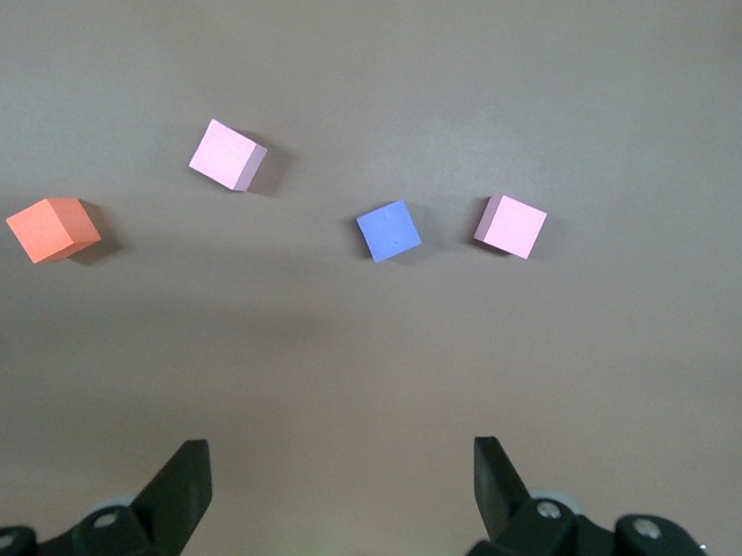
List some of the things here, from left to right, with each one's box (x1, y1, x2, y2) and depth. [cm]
orange cube: [6, 198, 101, 263], 54.6 cm
pink cube: [189, 119, 267, 191], 52.9 cm
blue cube: [357, 200, 422, 262], 53.8 cm
pink cube: [474, 196, 547, 258], 53.3 cm

